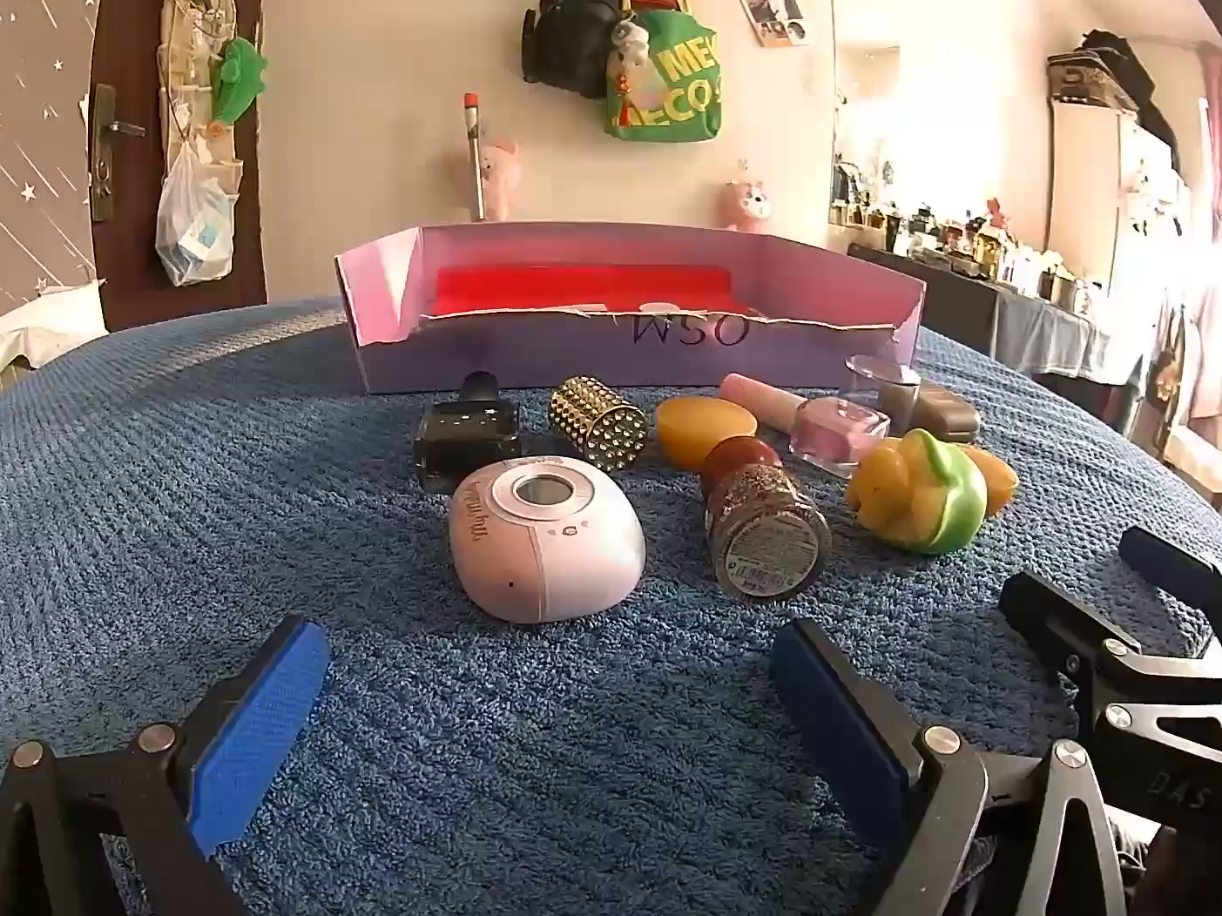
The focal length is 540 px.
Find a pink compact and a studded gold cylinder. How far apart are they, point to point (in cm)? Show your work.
Pink compact: pixel (543, 533), depth ≈ 11.6 cm
Studded gold cylinder: pixel (606, 427), depth ≈ 17.9 cm
Difference across the image ≈ 3.5 cm
Depth difference = 17.9 - 11.6 = 6.3 cm
Distance = √(difference across the image² + depth difference²) = √(3.5² + 6.3²) = 7.2 cm
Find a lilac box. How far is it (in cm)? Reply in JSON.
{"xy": [795, 306], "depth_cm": 39.7}
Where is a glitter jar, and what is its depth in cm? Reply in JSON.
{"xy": [766, 537], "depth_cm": 12.1}
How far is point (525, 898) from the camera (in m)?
0.065
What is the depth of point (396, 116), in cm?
120.1
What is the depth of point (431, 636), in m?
0.118
